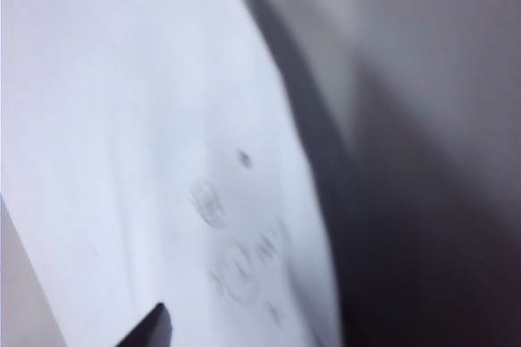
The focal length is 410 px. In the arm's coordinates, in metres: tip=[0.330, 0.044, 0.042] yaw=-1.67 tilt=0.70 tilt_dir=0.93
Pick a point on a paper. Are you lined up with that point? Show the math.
Paper: pixel (135, 114)
Where the gripper would land, going straight down: (289, 281)
Gap right in the picture ≈ -0.063 m
Gap up in the picture ≈ 0.038 m
Picture right, in the arm's axes = (cos(yaw), sin(yaw)) = (cos(-1.67), sin(-1.67)) = (-0.099, -0.995)
Picture up, in the arm's axes = (-sin(yaw), cos(yaw)) = (0.995, -0.099)
Move = gap right · picture right + gap up · picture up = -0.063 · (-0.099, -0.995) + 0.038 · (0.995, -0.099) = (0.044, 0.059) m
Target = tip + move = (0.330, 0.044) + (0.044, 0.059) = (0.374, 0.103) m
Distance to move = √(0.044² + 0.059²) = 0.074 m
Lined up (within 0.02 m)? 0.074 ≥ 0.02, so no
